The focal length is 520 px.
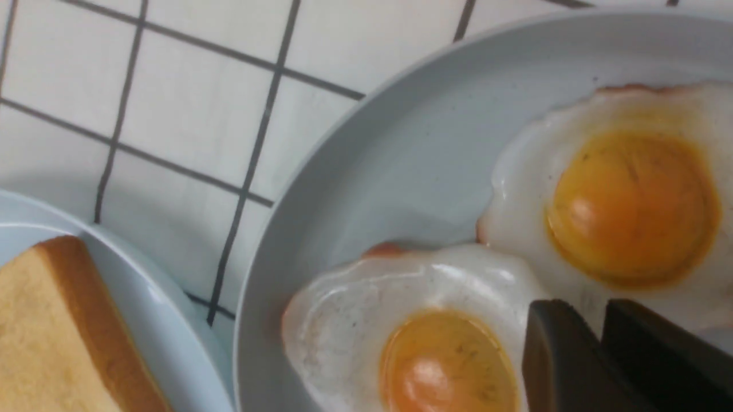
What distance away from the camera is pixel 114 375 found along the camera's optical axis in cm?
16.3

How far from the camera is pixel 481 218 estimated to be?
0.146 m

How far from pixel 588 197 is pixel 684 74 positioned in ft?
0.123

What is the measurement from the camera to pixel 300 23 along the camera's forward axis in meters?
0.155

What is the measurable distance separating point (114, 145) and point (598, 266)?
0.154 m

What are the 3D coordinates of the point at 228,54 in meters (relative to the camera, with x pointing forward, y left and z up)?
(0.162, 0.046, 0.050)

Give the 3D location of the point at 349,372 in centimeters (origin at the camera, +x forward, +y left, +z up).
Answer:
(15.4, 0.8, -4.7)

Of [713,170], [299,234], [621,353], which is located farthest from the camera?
[299,234]

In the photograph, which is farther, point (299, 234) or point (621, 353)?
point (299, 234)

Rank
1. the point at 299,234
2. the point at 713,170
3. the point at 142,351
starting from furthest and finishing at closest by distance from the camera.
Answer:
the point at 142,351
the point at 299,234
the point at 713,170

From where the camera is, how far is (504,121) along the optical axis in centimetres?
14.1

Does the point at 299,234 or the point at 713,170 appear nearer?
the point at 713,170

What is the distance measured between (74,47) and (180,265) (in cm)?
8.0

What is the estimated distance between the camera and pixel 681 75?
0.423 ft

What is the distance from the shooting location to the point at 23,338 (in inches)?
6.46

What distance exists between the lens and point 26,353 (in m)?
0.164

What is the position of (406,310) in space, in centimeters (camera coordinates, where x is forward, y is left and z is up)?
(14.7, -0.8, -2.7)

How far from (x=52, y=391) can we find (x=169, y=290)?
0.051m

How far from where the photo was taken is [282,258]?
0.497 ft

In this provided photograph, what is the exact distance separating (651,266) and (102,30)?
178 mm

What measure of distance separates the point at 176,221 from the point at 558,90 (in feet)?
0.406

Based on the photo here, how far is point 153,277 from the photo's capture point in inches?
6.16
